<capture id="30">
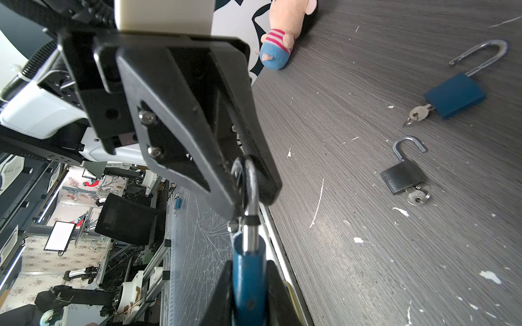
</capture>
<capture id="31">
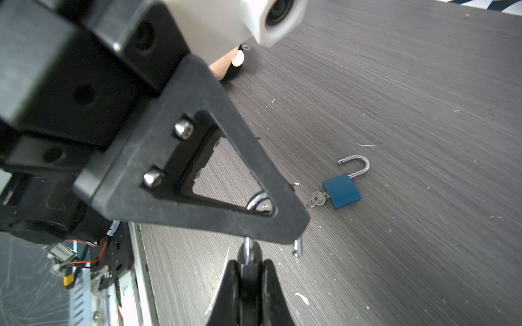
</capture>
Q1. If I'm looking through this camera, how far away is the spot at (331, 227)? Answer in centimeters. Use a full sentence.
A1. Looking through the camera, the spot at (331, 227) is about 23.6 centimetres away.

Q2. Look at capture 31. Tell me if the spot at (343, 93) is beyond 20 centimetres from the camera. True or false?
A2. True.

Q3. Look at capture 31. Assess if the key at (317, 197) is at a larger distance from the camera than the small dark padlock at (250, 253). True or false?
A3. True.

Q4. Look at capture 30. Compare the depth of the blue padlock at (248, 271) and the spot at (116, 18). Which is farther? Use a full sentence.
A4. Of the pair the blue padlock at (248, 271) and the spot at (116, 18), the one farther out is the spot at (116, 18).

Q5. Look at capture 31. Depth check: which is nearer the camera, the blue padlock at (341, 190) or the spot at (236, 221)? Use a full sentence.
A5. Out of the blue padlock at (341, 190) and the spot at (236, 221), closest to the camera is the spot at (236, 221).

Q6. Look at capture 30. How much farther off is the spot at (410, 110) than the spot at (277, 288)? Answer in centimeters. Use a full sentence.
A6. Measured from the camera, the spot at (410, 110) sits behind the spot at (277, 288) by 16.6 centimetres.

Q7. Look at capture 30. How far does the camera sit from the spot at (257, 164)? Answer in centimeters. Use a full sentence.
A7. The spot at (257, 164) lies at roughly 8.2 centimetres from the camera.

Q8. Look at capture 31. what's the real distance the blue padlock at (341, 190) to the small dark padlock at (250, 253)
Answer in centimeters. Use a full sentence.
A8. Taking depth into account, the blue padlock at (341, 190) and the small dark padlock at (250, 253) are 19.8 centimetres apart.

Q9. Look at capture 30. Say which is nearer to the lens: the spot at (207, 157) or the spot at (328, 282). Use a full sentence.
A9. Of the spot at (207, 157) and the spot at (328, 282), the lower depth value goes to the spot at (207, 157).

